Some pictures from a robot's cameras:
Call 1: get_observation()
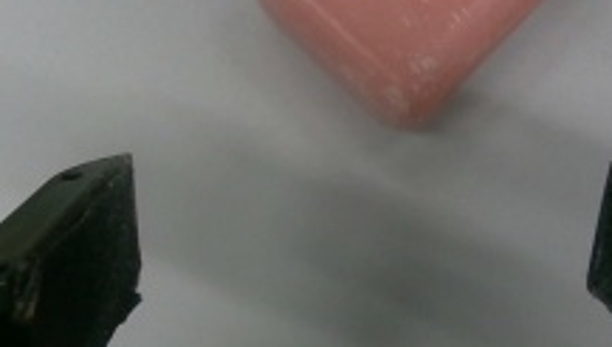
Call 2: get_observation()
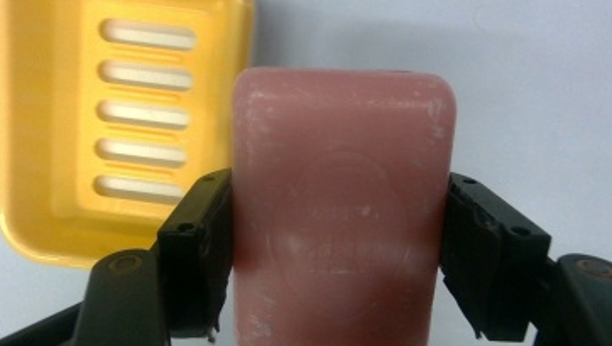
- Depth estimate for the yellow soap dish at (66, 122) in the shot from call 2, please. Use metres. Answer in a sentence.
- Seen from the camera, the yellow soap dish at (66, 122) in the shot from call 2 lies at a depth of 0.157 metres.
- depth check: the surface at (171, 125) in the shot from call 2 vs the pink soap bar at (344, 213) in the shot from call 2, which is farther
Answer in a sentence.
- Depth comparison of the surface at (171, 125) in the shot from call 2 and the pink soap bar at (344, 213) in the shot from call 2: the farther is the surface at (171, 125) in the shot from call 2.
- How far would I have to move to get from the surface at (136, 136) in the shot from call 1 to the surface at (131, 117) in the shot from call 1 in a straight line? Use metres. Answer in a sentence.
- Measured in 3D, the distance from the surface at (136, 136) in the shot from call 1 to the surface at (131, 117) in the shot from call 1 is 0.006 metres.
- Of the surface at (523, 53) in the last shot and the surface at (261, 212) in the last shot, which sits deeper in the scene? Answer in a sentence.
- Ranking the surface at (523, 53) in the last shot and the surface at (261, 212) in the last shot by depth, the farther comes out as the surface at (523, 53) in the last shot.
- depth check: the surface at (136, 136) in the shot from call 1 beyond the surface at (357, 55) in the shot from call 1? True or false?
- True
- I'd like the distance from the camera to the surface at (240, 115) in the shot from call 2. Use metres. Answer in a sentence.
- The distance between the lens and the surface at (240, 115) in the shot from call 2 is 0.075 metres.
